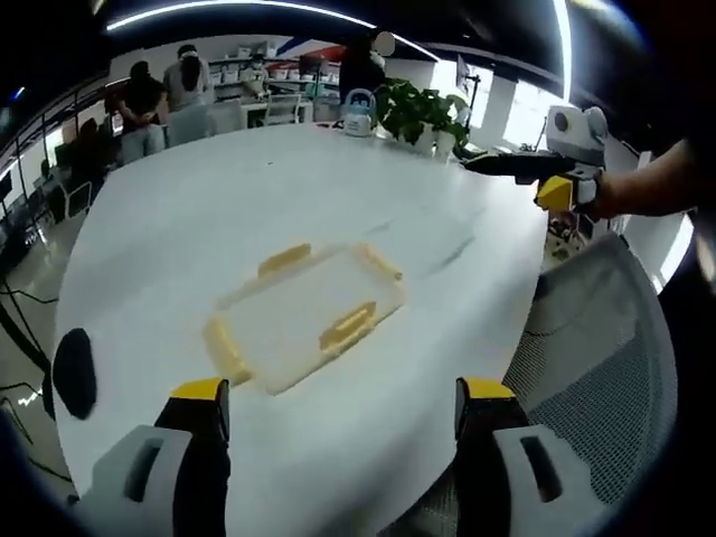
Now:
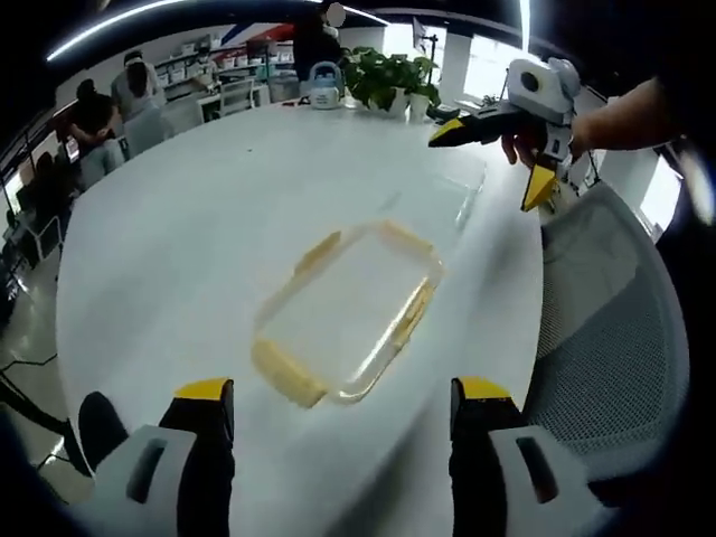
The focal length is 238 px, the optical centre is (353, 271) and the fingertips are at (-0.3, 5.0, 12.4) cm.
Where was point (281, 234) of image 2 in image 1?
[266, 240]
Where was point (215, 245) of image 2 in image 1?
[211, 239]
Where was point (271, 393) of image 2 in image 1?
[208, 364]
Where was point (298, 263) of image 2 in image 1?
[261, 264]
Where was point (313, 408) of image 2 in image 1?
[237, 387]
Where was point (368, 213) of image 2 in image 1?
[354, 234]
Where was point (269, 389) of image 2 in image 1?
[206, 358]
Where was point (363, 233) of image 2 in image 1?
[337, 251]
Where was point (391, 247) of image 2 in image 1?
[359, 269]
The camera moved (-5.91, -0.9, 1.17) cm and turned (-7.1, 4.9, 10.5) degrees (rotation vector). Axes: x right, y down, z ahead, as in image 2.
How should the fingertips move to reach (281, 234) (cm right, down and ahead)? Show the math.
Match in image 1: (266, 240)
Lens distortion: small
Corrected for the turn = (266, 240) rotated by (7.1, -4.9, -10.5) degrees = (233, 227)
Disparity in x = 233 - 281 = -48 px
Pixels from centre = 233 - 353 = -120 px
Depth = (focal length * move right - pixels from centre * move ahead) / disparity = (238 * (-5.91) - (-120) * 1.17) / (-48) = (-1406.58 - (-140.4)) / (-48) = -1266.18 / (-48) = 26.4 cm
Right of the camera ≈ -8.4 cm
Down from the camera ≈ -4.3 cm
From the fingertips = (right, down, depth) - fingertips = (-8.4, -4.3, 26.4) - (-0.3, 5.0, 12.4) = (-8.1, -9.3, 14.0) cm
Between the fingers? no
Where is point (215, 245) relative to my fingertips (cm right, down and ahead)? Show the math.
Match in image 1: (211, 239)
Lens distortion: too large to triangulate
Depth ≈ 24.2 cm
Right of the camera ≈ -16.1 cm
Down from the camera ≈ -3.0 cm
From the fingertips = (right, down, depth) - fingertips = (-16.1, -3.0, 24.2) - (-0.3, 5.0, 12.4) = (-15.8, -8.0, 11.8) cm
Between the fingers? no
